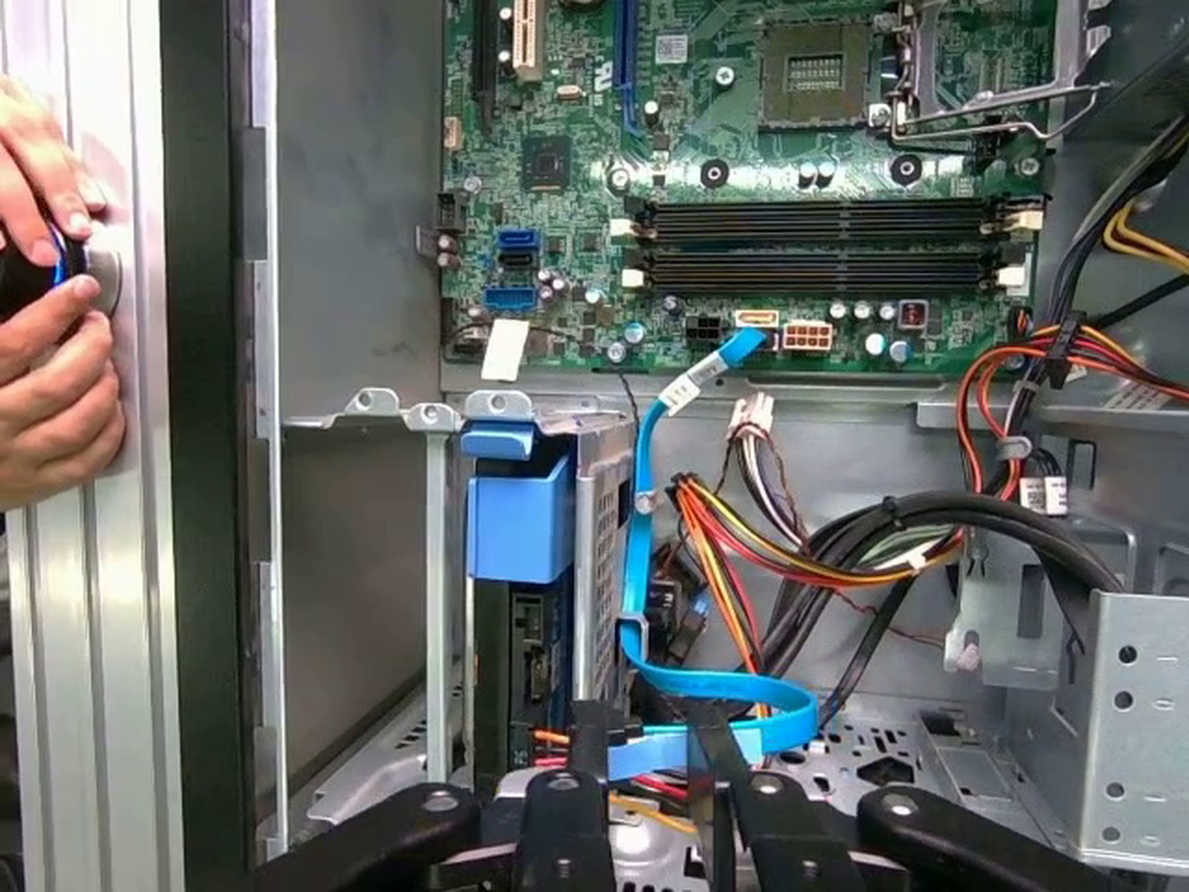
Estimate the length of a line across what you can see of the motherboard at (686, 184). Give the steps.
Actual span ≈ 24.3 cm
Edges: (445, 182), (1043, 189)
Span in the image = √((1043 - 445)² + (189 - 182)²) = 598 px
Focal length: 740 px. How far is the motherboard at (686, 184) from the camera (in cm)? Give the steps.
Depth = focal length × actual span / span in the image = 740 × 24.3 / 598 = 30.1 cm
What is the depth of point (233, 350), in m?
0.180
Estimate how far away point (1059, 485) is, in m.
0.249
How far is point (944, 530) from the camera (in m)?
0.271
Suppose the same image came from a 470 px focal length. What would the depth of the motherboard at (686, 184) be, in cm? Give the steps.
Depth = focal length × actual span / span in the image = 470 × 24.3 / 598 = 19.1 cm
